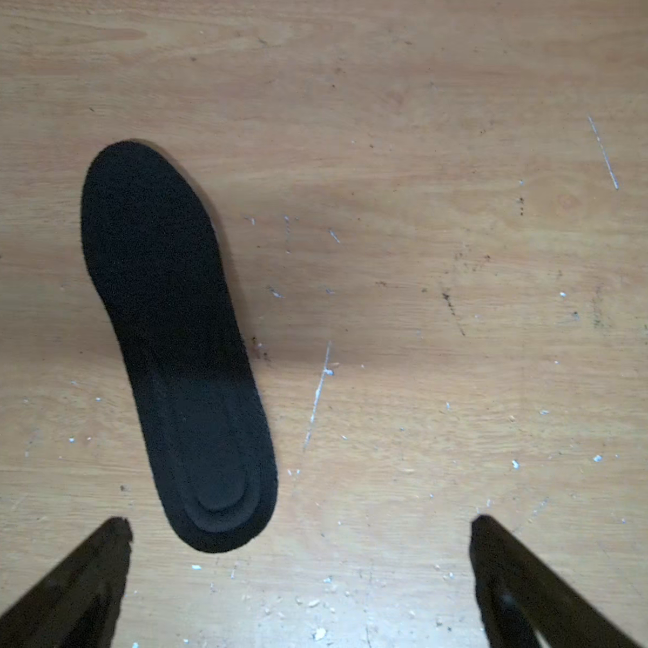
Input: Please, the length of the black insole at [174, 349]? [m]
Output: 0.241 m
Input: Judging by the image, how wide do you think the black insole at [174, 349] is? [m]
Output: 0.070 m
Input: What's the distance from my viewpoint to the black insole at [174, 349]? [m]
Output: 0.212 m
